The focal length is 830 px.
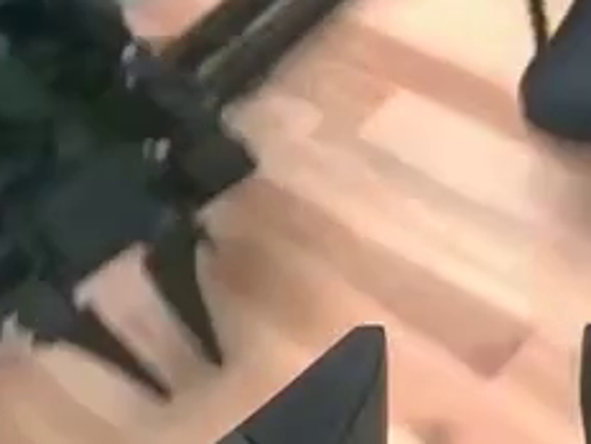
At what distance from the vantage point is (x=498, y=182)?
46.9cm

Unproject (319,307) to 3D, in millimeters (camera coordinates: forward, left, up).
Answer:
(464, -15, -47)

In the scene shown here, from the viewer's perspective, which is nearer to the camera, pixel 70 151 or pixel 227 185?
pixel 70 151

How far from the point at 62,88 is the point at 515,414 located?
0.275m

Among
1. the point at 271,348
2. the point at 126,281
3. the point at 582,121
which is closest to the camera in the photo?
the point at 582,121

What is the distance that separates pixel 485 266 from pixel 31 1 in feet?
0.889

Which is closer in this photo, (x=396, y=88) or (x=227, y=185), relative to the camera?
(x=227, y=185)

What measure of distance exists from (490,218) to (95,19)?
0.805 feet

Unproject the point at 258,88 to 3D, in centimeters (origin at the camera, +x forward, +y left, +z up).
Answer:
(60.1, 2.4, 9.6)

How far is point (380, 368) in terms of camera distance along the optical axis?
94mm

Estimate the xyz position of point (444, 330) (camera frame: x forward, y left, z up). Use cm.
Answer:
(42.4, -7.8, -5.6)

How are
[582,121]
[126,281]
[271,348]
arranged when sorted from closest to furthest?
[582,121]
[271,348]
[126,281]

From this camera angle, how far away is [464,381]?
402 mm

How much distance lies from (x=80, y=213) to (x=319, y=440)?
357mm

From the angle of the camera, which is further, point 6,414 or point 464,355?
point 6,414

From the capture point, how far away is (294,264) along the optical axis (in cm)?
48.9

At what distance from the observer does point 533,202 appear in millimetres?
451

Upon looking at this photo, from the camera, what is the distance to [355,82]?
1.855ft

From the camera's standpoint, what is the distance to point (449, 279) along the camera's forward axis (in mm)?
442

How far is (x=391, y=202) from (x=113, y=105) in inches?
6.46

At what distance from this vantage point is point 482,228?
17.84 inches

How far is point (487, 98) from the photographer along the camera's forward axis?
51.2 centimetres

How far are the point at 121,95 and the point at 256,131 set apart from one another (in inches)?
5.36
